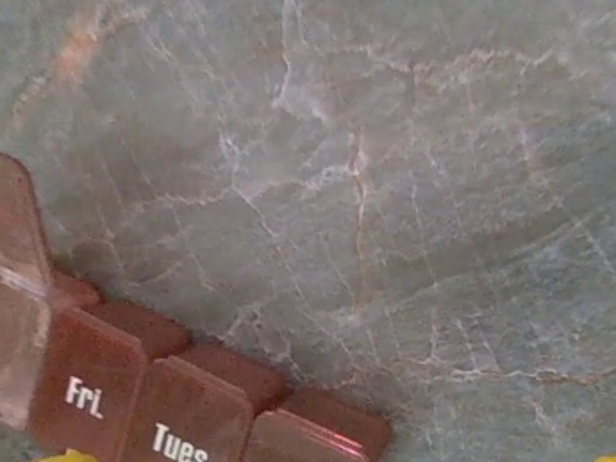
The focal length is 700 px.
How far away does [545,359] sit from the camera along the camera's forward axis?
5.94 inches

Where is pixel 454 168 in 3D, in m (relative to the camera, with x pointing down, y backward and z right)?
(-0.014, -0.154, 0.033)

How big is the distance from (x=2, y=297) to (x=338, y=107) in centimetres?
9.7

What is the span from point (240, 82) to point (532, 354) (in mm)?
94

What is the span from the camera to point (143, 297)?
189mm

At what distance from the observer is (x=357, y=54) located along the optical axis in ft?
0.523

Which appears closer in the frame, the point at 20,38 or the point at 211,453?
the point at 211,453

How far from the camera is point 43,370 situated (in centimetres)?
17.5

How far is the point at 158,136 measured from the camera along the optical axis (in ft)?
0.598

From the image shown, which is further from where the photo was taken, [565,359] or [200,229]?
[200,229]

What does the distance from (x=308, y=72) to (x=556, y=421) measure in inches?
3.84

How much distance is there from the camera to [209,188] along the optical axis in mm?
178

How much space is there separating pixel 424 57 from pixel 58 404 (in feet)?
0.397

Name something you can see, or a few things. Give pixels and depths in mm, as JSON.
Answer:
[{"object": "grey marbled bench", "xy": [515, 127], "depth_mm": 148}]

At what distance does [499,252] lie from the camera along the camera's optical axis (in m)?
0.152

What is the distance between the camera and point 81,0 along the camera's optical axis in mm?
187

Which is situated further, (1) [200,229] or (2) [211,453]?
(1) [200,229]

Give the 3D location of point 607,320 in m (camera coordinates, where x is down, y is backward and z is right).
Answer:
(0.019, -0.145, 0.064)
